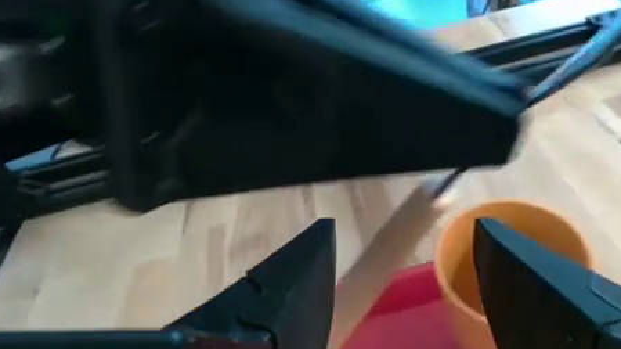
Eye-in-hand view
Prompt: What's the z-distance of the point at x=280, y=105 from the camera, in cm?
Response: 8.8 centimeters.

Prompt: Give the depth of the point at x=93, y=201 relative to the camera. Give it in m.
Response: 0.517 meters.

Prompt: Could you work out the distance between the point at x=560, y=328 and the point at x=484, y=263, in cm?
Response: 3.0 centimeters.

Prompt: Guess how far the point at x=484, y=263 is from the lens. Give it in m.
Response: 0.094 meters.

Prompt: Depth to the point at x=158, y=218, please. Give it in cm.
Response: 47.3 centimeters.

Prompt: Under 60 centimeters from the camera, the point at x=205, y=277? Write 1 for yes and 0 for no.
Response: 1

